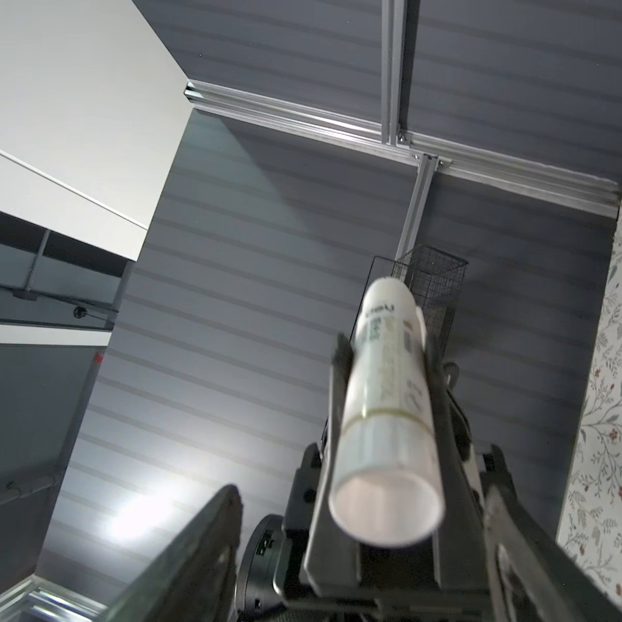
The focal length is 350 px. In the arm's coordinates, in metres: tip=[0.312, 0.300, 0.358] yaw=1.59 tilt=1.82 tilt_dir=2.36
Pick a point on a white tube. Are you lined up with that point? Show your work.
White tube: at (386, 410)
Where the gripper would land if lowered straight down: right of the picture
Gap right in the picture ≈ 0.023 m (measured in the arm's xy plane; from this camera angle, the point appears left of the landing spot)
Gap up in the picture ≈ -0.016 m
Picture right, in the arm's axes = (cos(yaw), sin(yaw)) = (cos(1.59), sin(1.59)) = (-0.019, 1.000)
Picture up, in the arm's axes = (-sin(yaw), cos(yaw)) = (-1.000, -0.019)
Move = gap right * picture right + gap up * picture up = 0.023 * (-0.019, 1.000) + (-0.016) * (-1.000, -0.019) = (0.016, 0.023) m
Goal = tip + move = (0.312, 0.300) + (0.016, 0.023) = (0.328, 0.323) m
Length of the move = sqrt(0.016^2 + 0.023^2) = 0.028 m
Lined up (within 0.02 m)? 0.028 >= 0.02, so no
